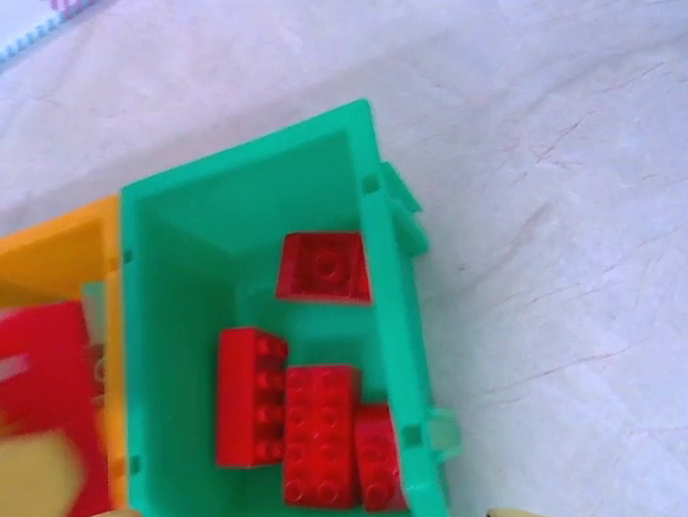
length the red lego at (252, 356) please
roughly 0.063 m
What is the distance between the red lego at (252, 356) and the orange-yellow container at (44, 264), measured point to point?
roughly 0.127 m
Looking at the picture, what's the actual width of the red lego at (252, 356)?
roughly 0.031 m
Let me know the depth of the red lego at (252, 356).
roughly 0.256 m
